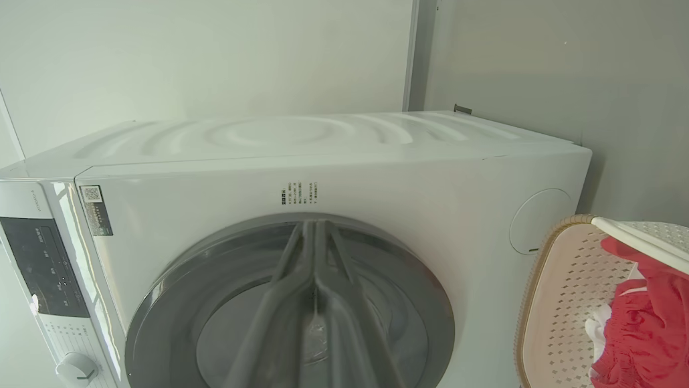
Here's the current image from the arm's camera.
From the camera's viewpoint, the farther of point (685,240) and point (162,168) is point (162,168).
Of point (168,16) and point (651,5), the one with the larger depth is point (168,16).
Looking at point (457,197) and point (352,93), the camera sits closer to point (457,197).
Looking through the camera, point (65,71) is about 85.3 centimeters away.
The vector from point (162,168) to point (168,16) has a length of 66.2 centimeters.
